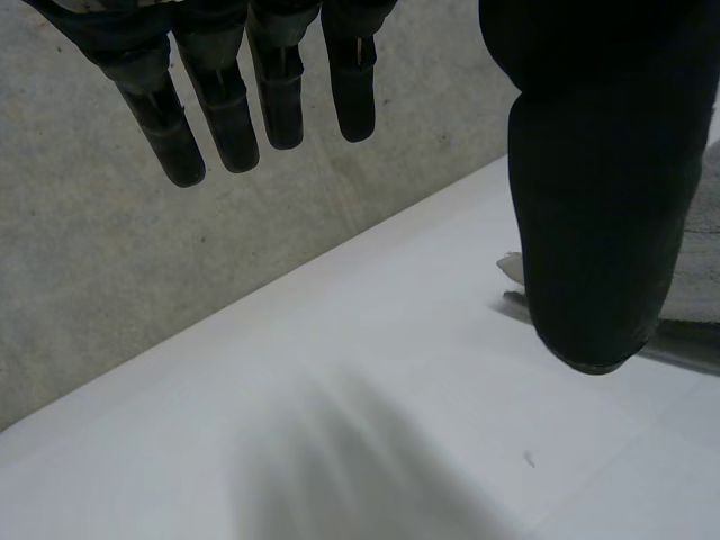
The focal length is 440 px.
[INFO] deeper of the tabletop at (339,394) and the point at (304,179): the point at (304,179)
